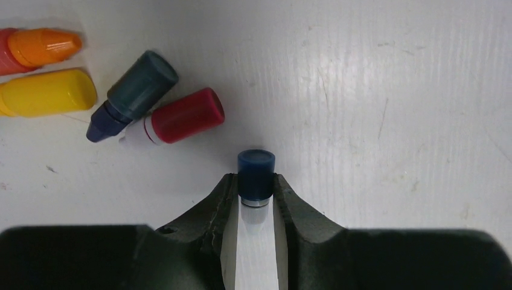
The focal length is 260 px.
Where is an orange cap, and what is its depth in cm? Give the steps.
Position in the image: (41, 46)
Edges: (43, 28), (46, 64)
Span in the image = √((46 − 43)² + (64 − 28)²) = 36 px
Real span ≈ 1.6 cm
Depth = focal length × real span ÷ span in the image = 260 × 1.6 ÷ 36 = 11.6 cm
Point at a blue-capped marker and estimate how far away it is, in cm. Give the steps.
Position in the image: (256, 159)
Edges: (256, 149), (256, 206)
Span in the image = 206 − 149 = 57 px
Real span ≈ 3.1 cm
Depth = focal length × real span ÷ span in the image = 260 × 3.1 ÷ 57 = 14.1 cm
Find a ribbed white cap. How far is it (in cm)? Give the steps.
Position in the image: (141, 138)
Edges: (132, 123), (144, 147)
Span in the image = √((144 − 132)² + (147 − 123)²) = 27 px
Real span ≈ 1.4 cm
Depth = focal length × real span ÷ span in the image = 260 × 1.4 ÷ 27 = 13.5 cm
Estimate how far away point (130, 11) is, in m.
0.132
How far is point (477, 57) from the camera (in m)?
0.139
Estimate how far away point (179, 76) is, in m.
0.142
